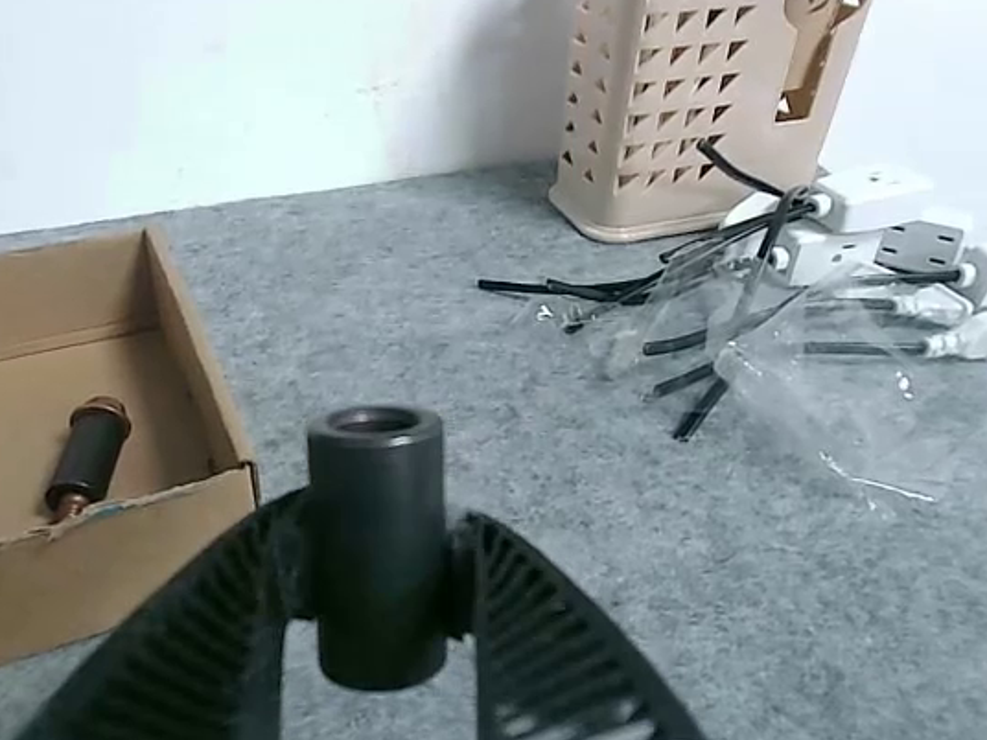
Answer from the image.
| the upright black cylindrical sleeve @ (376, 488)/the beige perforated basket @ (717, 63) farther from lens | The beige perforated basket. |
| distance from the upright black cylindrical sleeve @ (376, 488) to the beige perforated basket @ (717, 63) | 15 inches. |
